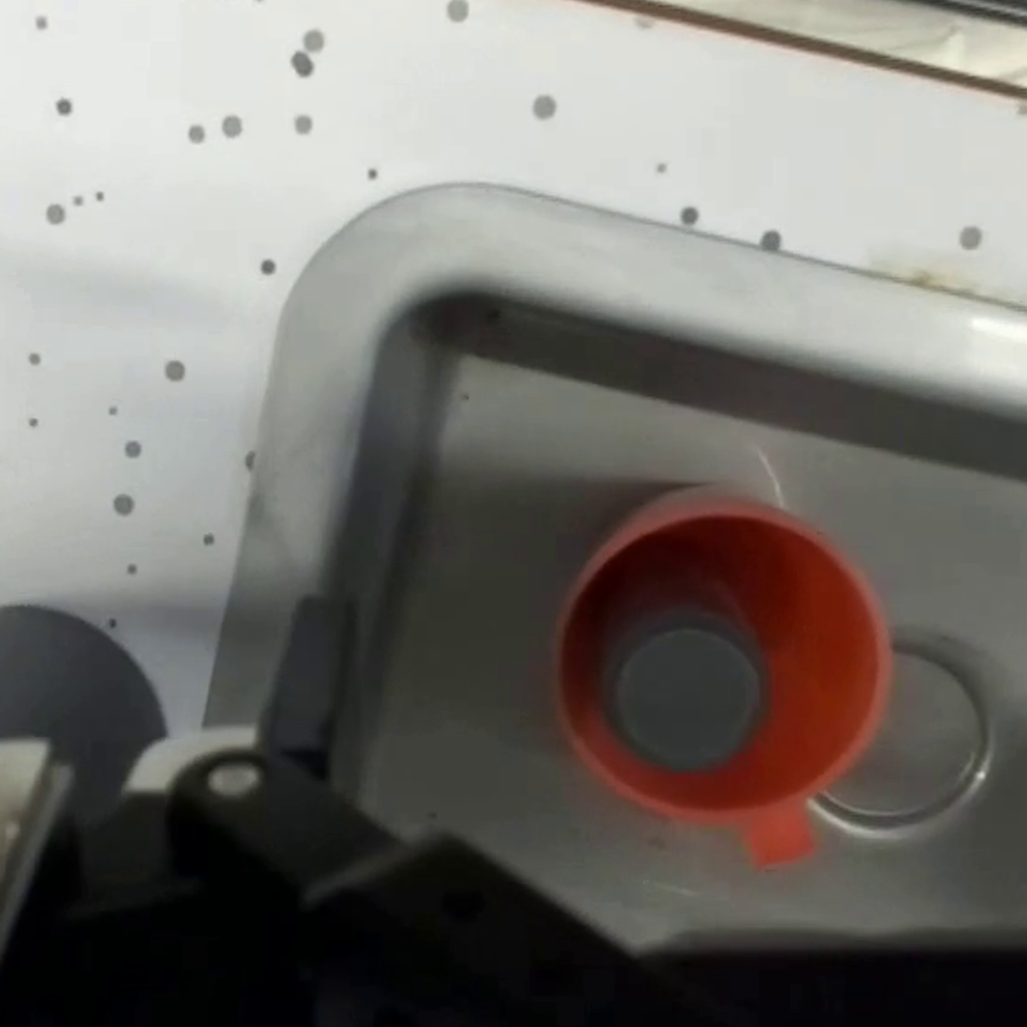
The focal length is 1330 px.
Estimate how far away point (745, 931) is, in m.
0.269
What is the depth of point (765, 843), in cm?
23.5
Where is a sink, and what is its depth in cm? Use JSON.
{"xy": [879, 332], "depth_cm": 19.0}
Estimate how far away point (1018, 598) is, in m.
0.256
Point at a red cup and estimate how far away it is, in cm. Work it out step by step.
Position in the image: (825, 656)
Edges: (649, 809), (795, 518)
Size in the image = sqrt((795 - 649)**2 + (809 - 518)**2) = 326 px
Physical size ~ 5.2 cm
Distance = focal length * physical size / size in the image = 1330 * 5.2 / 326 = 21.2 cm
